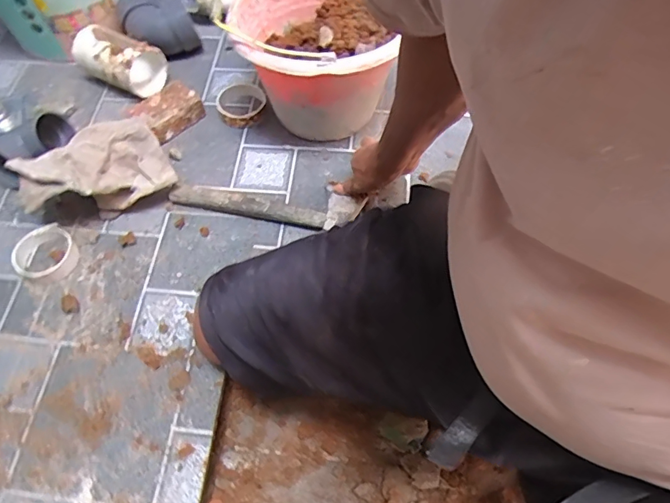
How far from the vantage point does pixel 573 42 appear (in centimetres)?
19.3

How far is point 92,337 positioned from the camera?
66.9 centimetres

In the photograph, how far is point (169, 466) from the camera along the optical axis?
582 millimetres

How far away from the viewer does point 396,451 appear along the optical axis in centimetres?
65.8

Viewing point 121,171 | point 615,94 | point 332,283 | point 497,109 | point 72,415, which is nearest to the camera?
point 615,94

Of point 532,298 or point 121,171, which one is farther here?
point 121,171

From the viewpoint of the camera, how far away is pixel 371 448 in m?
0.664

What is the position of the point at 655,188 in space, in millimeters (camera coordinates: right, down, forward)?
(125, -24, 193)

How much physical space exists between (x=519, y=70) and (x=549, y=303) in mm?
123

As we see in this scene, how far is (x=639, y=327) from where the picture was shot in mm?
236

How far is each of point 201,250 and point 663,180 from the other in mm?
651

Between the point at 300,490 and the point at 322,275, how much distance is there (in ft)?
1.128

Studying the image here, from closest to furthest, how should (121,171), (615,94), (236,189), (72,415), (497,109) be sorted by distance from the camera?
(615,94)
(497,109)
(72,415)
(121,171)
(236,189)

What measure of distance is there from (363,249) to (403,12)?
0.218m

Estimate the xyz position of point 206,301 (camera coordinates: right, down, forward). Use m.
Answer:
(-0.159, 0.063, 0.575)

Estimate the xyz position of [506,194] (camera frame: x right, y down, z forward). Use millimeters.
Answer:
(101, -33, 287)

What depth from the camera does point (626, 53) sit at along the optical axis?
179mm

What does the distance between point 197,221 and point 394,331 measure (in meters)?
0.435

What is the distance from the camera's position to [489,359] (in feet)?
1.081

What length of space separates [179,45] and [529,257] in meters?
0.916

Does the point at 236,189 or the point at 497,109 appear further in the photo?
the point at 236,189

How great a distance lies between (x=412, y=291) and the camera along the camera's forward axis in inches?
18.58

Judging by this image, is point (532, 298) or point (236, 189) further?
point (236, 189)
